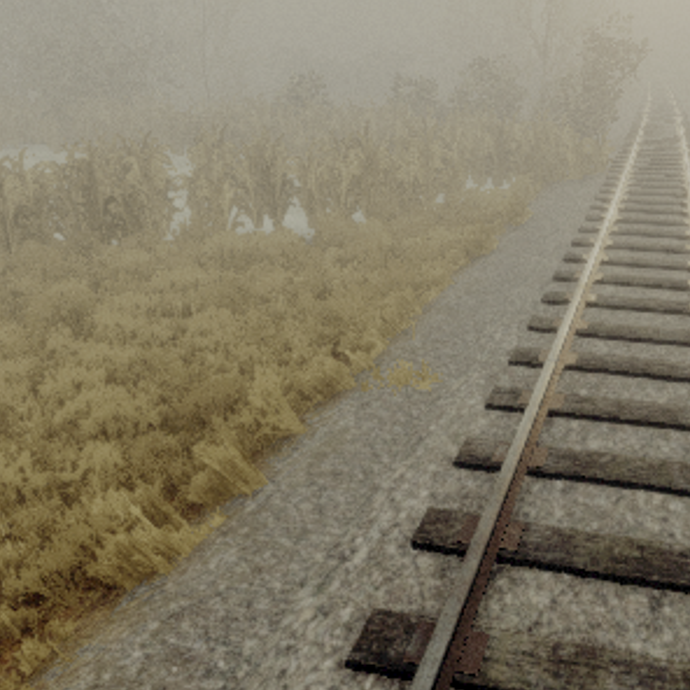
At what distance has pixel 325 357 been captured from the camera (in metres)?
8.81

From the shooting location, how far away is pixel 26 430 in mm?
7541

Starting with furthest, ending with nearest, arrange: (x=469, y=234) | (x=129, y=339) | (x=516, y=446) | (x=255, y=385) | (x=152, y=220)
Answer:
(x=152, y=220) → (x=469, y=234) → (x=129, y=339) → (x=255, y=385) → (x=516, y=446)

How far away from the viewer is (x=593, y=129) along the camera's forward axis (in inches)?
951

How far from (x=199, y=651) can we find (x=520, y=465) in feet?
8.15

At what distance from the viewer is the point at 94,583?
5.60 metres

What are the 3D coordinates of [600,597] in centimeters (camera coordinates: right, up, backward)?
(149, -147, -408)

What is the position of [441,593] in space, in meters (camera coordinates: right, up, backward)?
(0.59, -1.45, -4.28)

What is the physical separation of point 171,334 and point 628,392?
5.70 m

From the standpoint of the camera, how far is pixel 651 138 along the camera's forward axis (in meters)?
25.7

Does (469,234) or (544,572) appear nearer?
(544,572)

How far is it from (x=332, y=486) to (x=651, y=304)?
5.10 m

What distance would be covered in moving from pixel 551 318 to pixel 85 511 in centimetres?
517

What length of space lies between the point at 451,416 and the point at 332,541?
1813 mm

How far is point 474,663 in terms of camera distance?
12.0ft

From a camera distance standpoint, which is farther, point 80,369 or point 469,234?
point 469,234

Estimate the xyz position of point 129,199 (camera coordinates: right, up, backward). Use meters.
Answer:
(-3.73, 2.63, -14.68)

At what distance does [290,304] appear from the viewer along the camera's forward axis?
1074cm

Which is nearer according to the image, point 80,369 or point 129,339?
point 80,369

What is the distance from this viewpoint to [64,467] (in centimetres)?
687

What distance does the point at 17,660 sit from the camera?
5.04m

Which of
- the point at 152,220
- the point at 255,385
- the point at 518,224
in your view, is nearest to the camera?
the point at 255,385

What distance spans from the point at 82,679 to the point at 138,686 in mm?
370
